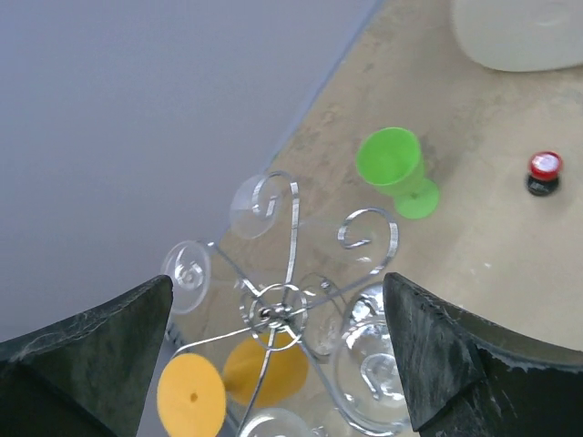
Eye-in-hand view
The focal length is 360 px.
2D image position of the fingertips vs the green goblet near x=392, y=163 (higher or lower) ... lower
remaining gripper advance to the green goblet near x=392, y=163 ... 33.0 centimetres
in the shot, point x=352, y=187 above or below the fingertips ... above
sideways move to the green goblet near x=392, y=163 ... 15.1 centimetres right
